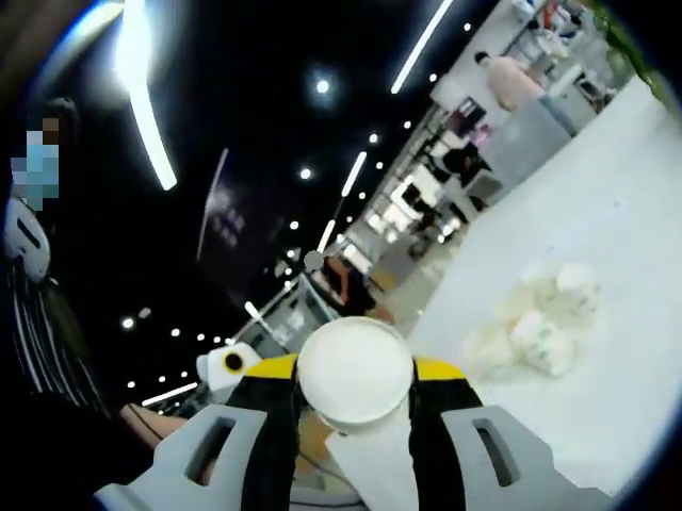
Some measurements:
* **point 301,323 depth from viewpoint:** 18.5 feet
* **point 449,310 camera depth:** 2.1 feet
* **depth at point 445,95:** 12.1 feet
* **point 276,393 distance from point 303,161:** 12.3 feet
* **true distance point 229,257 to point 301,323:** 17.1 feet
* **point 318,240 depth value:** 18.6 feet
